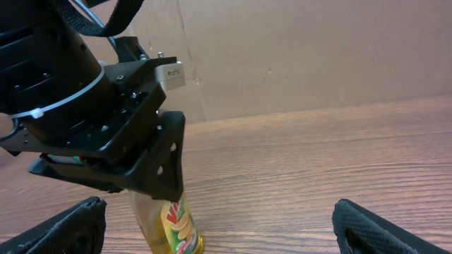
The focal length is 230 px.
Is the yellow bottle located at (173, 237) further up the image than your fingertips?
No
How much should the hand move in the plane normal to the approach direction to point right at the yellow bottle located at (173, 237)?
5.0 cm to the left, then 12.2 cm down
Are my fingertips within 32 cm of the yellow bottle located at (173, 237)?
Yes
